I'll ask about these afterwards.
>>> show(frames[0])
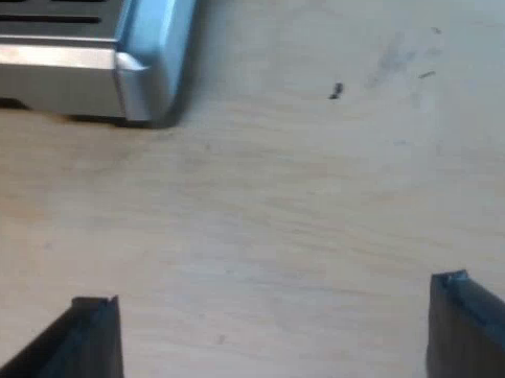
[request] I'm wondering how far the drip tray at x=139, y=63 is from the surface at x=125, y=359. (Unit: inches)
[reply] 6.1 inches.
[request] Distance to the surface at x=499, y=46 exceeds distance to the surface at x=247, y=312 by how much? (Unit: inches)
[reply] 2.4 inches.
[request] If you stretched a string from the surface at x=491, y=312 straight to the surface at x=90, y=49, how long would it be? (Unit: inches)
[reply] 11.6 inches.
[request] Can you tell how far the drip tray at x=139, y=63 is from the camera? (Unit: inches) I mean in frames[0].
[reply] 13.6 inches.
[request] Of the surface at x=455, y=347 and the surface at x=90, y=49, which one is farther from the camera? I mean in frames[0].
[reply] The surface at x=90, y=49.
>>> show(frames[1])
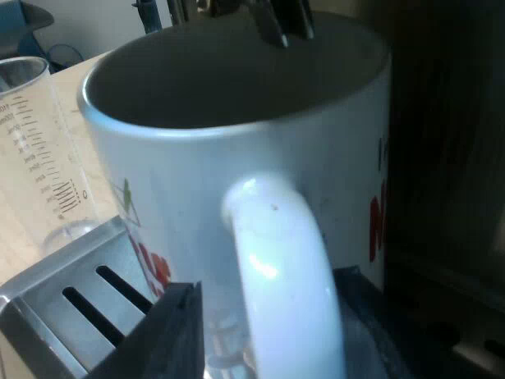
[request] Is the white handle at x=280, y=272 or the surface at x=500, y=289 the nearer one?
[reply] The white handle at x=280, y=272.
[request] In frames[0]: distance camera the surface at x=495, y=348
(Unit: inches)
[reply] 3.5 inches.
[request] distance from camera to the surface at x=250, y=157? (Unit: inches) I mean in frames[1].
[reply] 4.1 inches.
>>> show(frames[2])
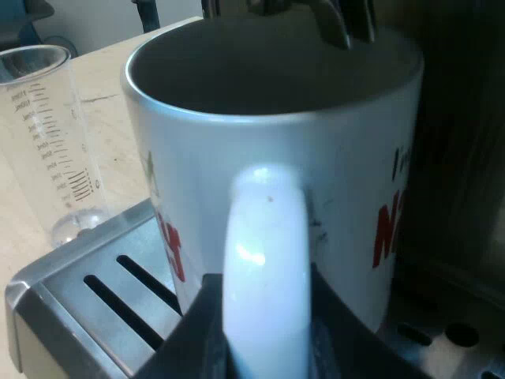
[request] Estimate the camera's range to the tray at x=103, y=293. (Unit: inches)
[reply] 7.5 inches.
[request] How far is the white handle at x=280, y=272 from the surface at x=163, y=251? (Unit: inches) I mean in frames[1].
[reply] 1.9 inches.
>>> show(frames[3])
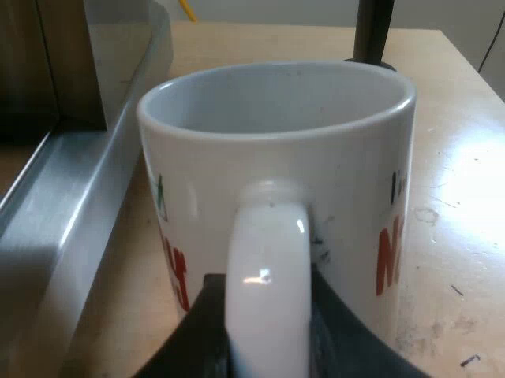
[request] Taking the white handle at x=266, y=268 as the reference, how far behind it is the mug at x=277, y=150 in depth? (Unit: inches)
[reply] 1.0 inches.
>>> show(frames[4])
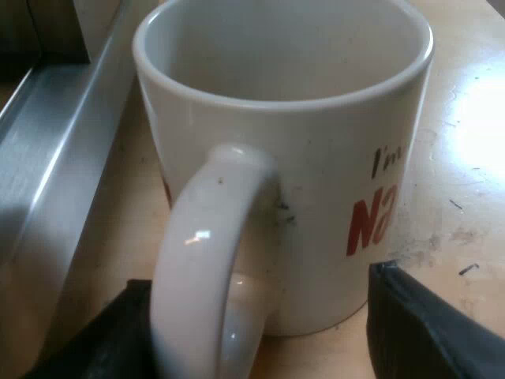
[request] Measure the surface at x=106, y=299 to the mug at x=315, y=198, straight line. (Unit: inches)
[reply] 3.9 inches.
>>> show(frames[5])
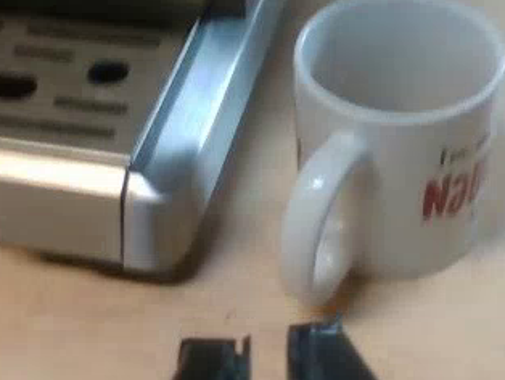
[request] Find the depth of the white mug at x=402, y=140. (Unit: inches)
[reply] 14.0 inches.
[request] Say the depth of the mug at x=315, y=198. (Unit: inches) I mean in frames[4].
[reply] 4.8 inches.
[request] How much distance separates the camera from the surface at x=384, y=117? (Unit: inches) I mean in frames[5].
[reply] 13.8 inches.
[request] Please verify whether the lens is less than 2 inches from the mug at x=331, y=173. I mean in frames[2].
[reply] No.
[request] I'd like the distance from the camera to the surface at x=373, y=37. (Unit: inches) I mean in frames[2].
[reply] 4.6 inches.
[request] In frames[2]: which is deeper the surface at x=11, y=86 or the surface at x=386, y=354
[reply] The surface at x=11, y=86.
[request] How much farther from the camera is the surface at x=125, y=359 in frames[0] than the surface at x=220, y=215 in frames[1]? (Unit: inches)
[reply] 8.2 inches.
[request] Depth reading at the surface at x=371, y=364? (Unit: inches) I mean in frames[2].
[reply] 2.8 inches.
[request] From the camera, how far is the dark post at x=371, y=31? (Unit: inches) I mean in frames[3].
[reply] 14.6 inches.
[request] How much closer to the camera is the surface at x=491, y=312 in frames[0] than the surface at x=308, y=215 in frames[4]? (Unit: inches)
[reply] 1.1 inches.
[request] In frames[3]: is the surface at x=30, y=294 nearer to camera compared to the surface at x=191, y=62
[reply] Yes.
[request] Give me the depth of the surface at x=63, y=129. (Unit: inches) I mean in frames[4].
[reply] 6.8 inches.
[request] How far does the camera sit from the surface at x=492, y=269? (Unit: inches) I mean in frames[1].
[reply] 6.8 inches.
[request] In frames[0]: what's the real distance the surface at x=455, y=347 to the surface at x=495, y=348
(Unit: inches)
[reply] 0.6 inches.
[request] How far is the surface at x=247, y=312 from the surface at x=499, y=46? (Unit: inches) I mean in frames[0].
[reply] 8.8 inches.
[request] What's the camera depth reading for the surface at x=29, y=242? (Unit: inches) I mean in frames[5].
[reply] 16.3 inches.
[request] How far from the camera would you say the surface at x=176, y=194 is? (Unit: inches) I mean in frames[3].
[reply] 5.1 inches.
